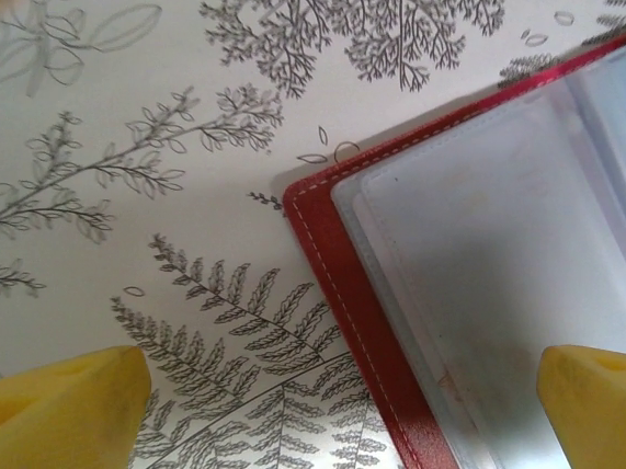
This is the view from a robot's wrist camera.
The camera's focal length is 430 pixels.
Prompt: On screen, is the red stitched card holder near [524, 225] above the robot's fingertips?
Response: Yes.

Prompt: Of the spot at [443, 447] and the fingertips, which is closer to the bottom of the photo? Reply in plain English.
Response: The spot at [443, 447] is nearer the bottom of the photo than the fingertips.

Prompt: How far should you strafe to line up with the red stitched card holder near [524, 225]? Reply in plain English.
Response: Seen from the wrist camera, the red stitched card holder is offset from the fingertips by 4.5cm right.

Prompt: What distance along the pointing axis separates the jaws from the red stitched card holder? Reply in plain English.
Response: To be level with the red stitched card holder, the gripper must still advance 3.3cm.

